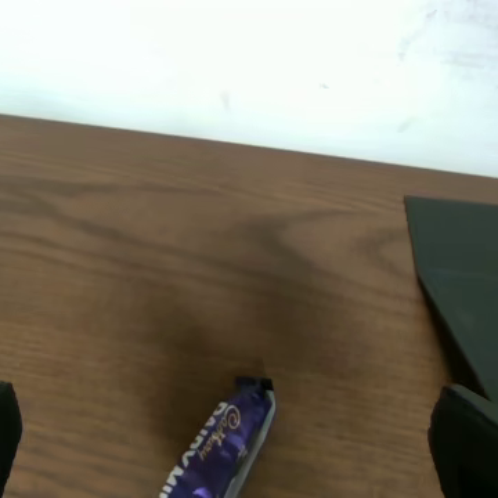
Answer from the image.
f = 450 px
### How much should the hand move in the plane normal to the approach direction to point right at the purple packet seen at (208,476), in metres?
Move 0.007 metres to the left and 0.139 metres down.

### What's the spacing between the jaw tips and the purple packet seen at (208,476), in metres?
0.164 metres, roughly.

